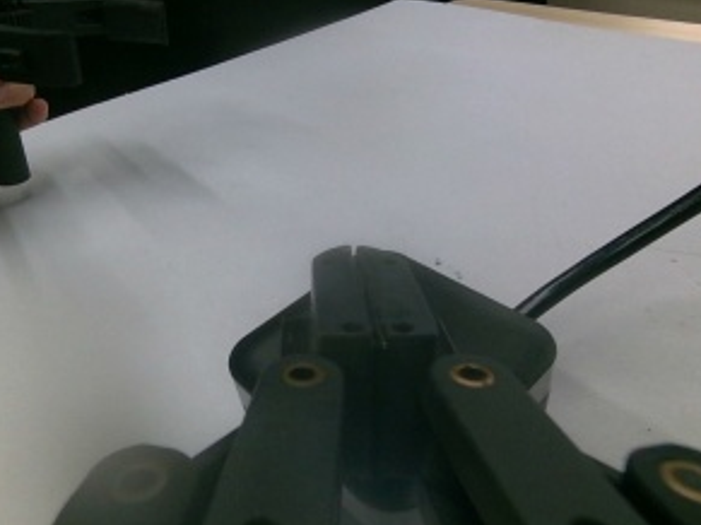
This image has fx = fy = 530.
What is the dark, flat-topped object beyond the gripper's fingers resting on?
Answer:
It is resting on the white surface.
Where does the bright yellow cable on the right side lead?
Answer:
The cable is black, not yellow.
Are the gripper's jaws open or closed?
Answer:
Closed, or very nearly.
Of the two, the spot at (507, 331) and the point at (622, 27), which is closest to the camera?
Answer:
spot at (507, 331)
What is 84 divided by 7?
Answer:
12
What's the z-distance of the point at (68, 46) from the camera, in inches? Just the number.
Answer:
8.3
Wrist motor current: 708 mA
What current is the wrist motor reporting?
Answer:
708 mA
